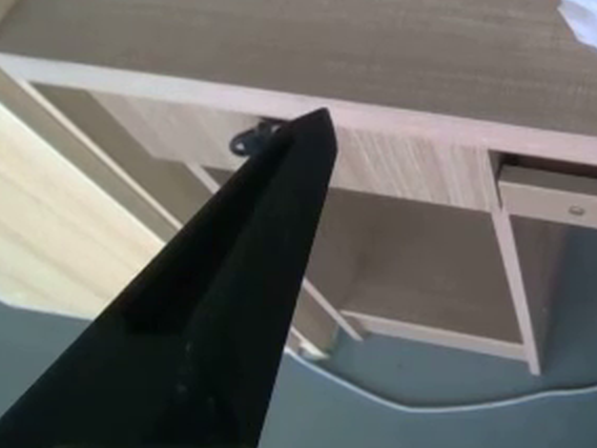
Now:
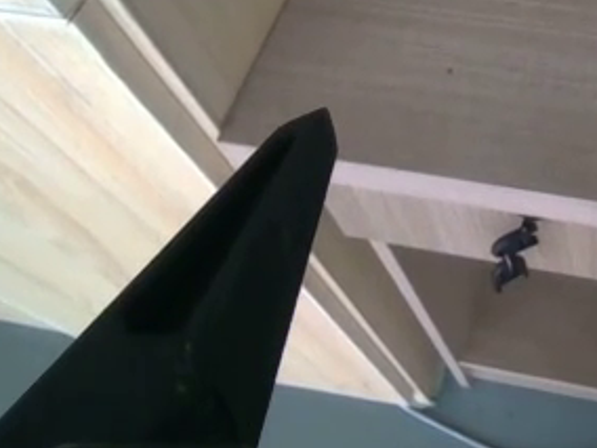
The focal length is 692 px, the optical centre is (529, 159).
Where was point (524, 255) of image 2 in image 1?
hidden
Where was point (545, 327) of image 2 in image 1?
[426, 277]
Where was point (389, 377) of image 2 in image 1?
hidden
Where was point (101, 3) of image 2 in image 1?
out of view
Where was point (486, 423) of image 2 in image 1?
[377, 373]
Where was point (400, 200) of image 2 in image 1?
[171, 112]
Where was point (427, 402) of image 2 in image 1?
[321, 354]
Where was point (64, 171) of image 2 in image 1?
out of view
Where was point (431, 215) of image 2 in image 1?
[204, 127]
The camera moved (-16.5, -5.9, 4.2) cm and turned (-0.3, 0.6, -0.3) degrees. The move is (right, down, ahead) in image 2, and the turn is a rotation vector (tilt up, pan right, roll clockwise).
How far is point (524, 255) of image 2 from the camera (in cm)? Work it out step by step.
Same point in image 1: hidden, so can't triangulate
Depth by eye ≈ 43.6 cm
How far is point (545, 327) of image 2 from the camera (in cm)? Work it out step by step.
Same point in image 1: (426, 277)
Lens distortion: small
Corrected for the turn = (426, 277) rotated by (0.3, -0.6, 0.3) degrees = (418, 273)
Parallax in x = 418 - 545 = -127 px
Pixels from centre = 418 - 529 = -111 px
Depth = (focal length · move right - pixels from centre · move ahead) / parallax = (692 · (-16.5) - (-111) · 4.2) / (-127) = (-11418 - (-466.2)) / (-127) = -10951.8 / (-127) = 86.2 cm
